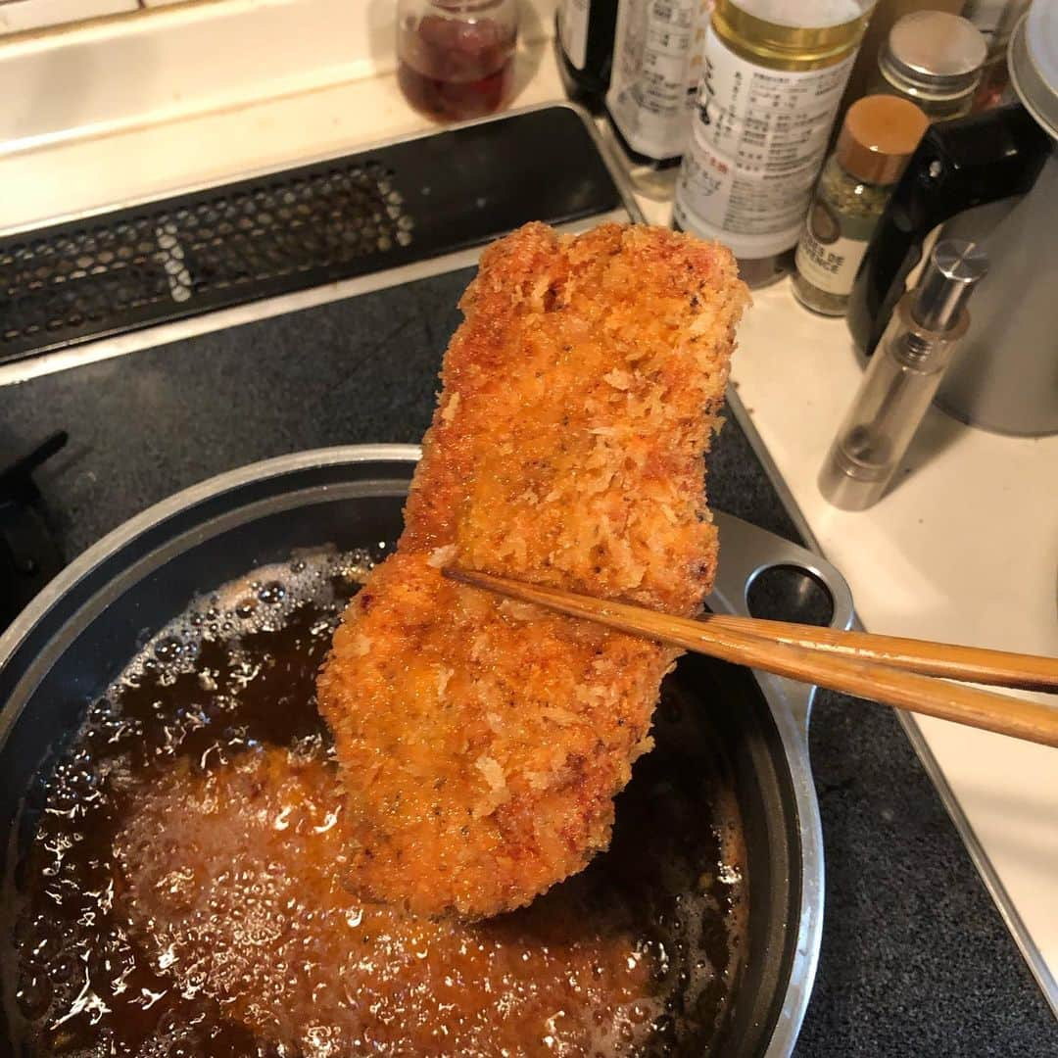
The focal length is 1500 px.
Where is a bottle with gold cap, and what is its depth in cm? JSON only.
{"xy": [853, 197], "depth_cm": 64.5}
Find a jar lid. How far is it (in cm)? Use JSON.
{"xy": [936, 52], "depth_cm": 61.9}
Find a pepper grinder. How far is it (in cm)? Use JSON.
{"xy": [901, 377], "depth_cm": 61.4}
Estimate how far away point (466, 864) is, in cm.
50.1
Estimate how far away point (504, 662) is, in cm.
51.1
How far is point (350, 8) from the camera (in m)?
0.742
